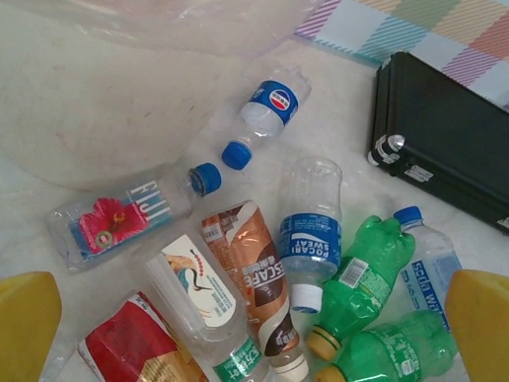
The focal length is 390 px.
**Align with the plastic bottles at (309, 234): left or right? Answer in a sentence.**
The answer is right.

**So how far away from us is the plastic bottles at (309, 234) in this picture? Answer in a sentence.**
It's about 38.0 cm away.

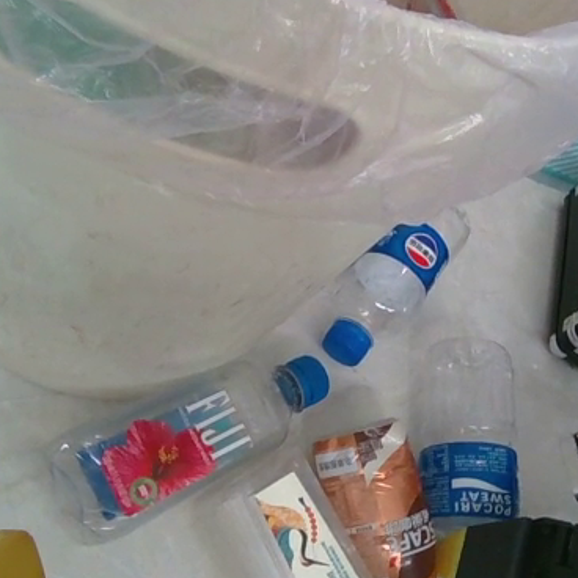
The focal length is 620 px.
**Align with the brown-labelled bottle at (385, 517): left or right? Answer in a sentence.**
The answer is right.

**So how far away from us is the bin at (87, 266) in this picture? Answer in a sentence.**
It's about 20.6 cm away.

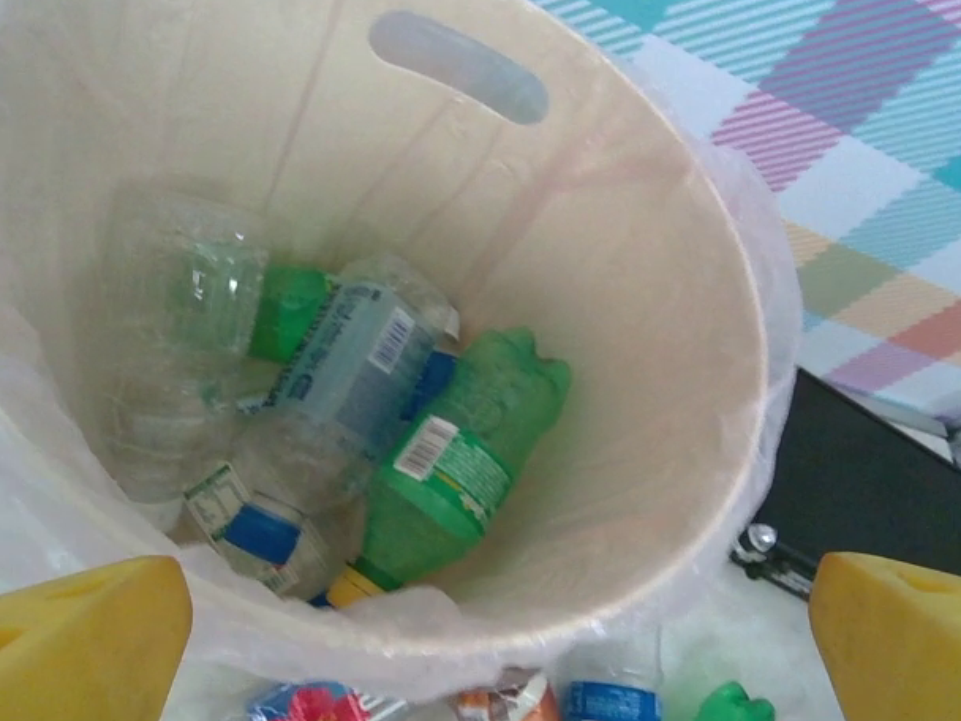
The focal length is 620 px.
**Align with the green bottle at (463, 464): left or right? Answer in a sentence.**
The answer is left.

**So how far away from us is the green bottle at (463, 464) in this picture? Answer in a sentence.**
It's about 29.3 cm away.

